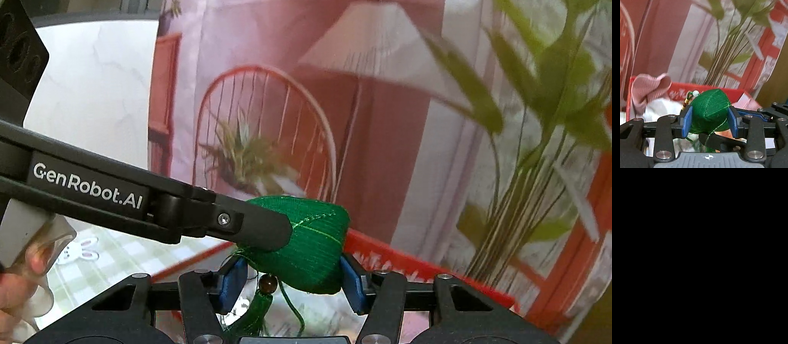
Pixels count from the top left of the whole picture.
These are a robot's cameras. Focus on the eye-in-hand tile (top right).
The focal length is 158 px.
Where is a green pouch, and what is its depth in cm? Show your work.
Position in the image: (712, 112)
Edges: (709, 134), (711, 89)
Apparent span = √((711 − 709)² + (134 − 89)²) = 45 px
Real span ≈ 4.2 cm
Distance from the camera = focal length × real span / apparent span = 158 × 4.2 / 45 = 14.7 cm
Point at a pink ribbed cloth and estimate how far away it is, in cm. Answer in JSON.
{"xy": [649, 92], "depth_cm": 26.5}
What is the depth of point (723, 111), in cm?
13.7
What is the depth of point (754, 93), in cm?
60.2
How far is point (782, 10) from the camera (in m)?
0.47
